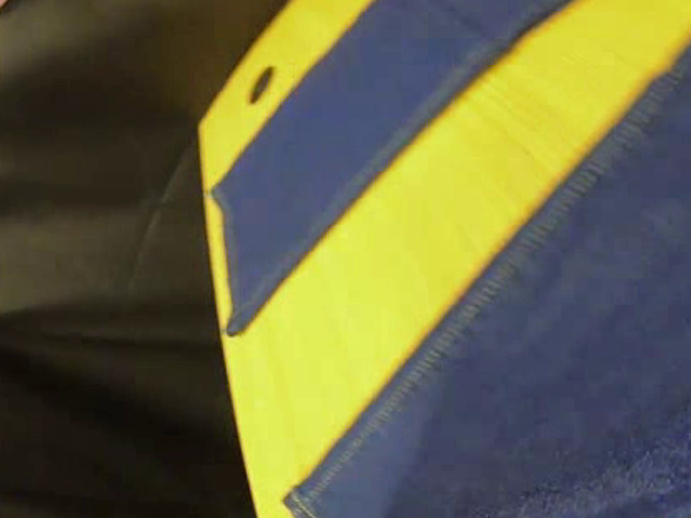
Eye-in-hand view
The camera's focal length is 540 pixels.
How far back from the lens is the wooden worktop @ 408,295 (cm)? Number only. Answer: 26.7
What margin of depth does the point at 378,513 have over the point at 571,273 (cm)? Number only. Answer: 3.0
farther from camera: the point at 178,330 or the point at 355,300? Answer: point at 178,330
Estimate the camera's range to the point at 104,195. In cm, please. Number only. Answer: 67.2
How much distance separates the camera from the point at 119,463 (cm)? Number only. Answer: 63.6
